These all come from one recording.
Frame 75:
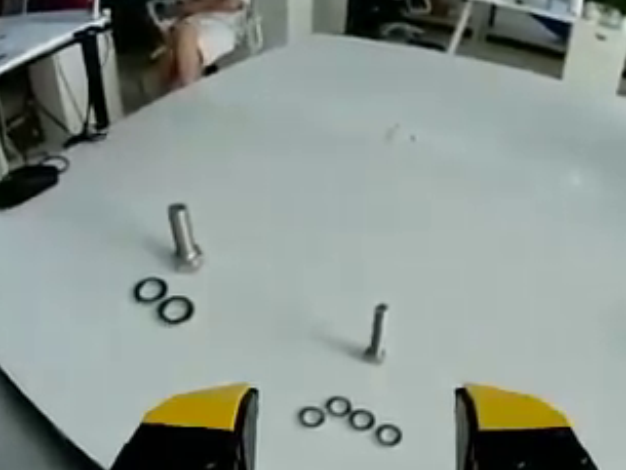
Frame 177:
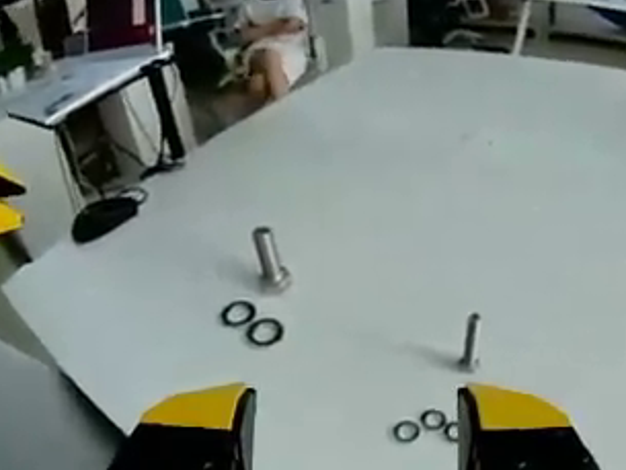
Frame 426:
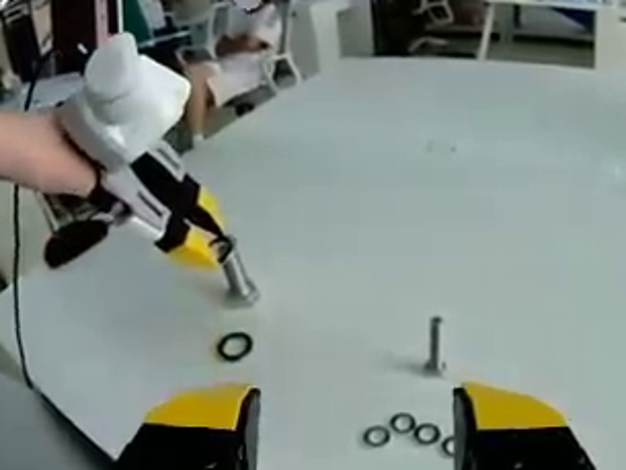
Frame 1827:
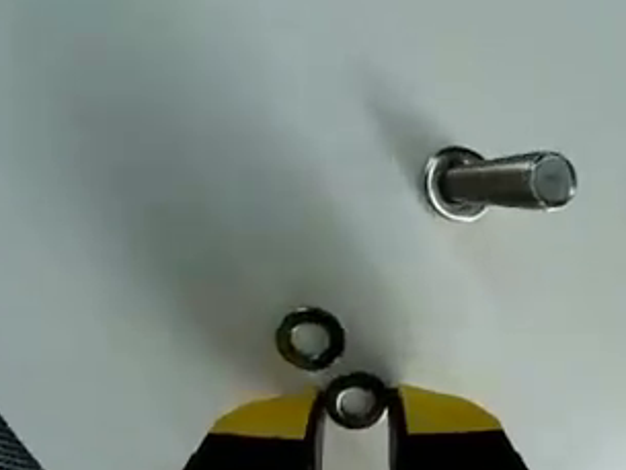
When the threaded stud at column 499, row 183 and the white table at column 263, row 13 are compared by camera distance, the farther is the white table.
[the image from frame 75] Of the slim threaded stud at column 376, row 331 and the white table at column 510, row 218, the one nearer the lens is the slim threaded stud.
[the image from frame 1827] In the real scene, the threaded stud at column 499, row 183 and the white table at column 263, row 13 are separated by 83 mm, point to point.
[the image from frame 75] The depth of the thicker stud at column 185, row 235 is 393 mm.
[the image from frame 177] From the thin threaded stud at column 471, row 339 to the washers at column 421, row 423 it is 70 mm.
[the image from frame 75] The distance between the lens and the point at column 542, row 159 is 600 mm.
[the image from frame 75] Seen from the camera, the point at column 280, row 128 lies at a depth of 669 mm.
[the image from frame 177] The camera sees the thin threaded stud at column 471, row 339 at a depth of 291 mm.
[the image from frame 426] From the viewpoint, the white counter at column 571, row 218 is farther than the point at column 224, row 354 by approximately 64 mm.
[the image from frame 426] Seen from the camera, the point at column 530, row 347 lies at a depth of 318 mm.
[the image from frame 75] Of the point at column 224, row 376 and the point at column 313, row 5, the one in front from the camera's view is the point at column 224, row 376.
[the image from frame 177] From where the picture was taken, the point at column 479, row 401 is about 96 mm away.
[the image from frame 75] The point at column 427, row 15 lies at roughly 4438 mm from the camera.
